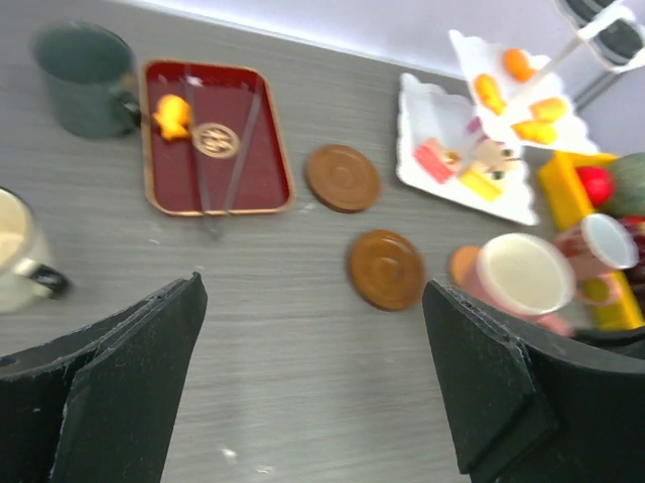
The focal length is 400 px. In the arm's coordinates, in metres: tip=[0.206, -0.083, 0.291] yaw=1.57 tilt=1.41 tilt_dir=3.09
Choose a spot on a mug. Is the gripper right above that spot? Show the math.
Mug: at (86, 64)
Spot straight below the gripper: (227, 400)
Error right in the picture ≈ -0.200 m
Error up in the picture ≈ 0.334 m
Picture right, in the arm's axes = (cos(yaw), sin(yaw)) = (cos(1.57), sin(1.57)) = (0.001, 1.000)
Picture up, in the arm's axes = (-sin(yaw), cos(yaw)) = (-1.000, 0.001)
Move = error right × picture right + error up × picture up = -0.200 × (0.001, 1.000) + 0.334 × (-1.000, 0.001) = (-0.334, -0.200) m
New position = tip + move = (0.206, -0.083) + (-0.334, -0.200) = (-0.128, -0.283) m
Length of the move = √((-0.334)² + (-0.200)²) = 0.389 m
Lined up (within 0.02 m)? 0.389 ≥ 0.02, so no
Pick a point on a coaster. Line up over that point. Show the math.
Coaster: at (386, 269)
Spot straight below the gripper: (227, 400)
Error right in the picture ≈ 0.181 m
Error up in the picture ≈ 0.163 m
Picture right, in the arm's axes = (cos(yaw), sin(yaw)) = (cos(1.57), sin(1.57)) = (0.001, 1.000)
Picture up, in the arm's axes = (-sin(yaw), cos(yaw)) = (-1.000, 0.001)
Move = error right × picture right + error up × picture up = 0.181 × (0.001, 1.000) + 0.163 × (-1.000, 0.001) = (-0.163, 0.181) m
New position = tip + move = (0.206, -0.083) + (-0.163, 0.181) = (0.043, 0.098) m
Length of the move = √((-0.163)² + 0.181²) = 0.244 m
Lined up before the move (within 0.02 m)? 0.244 ≥ 0.02, so no
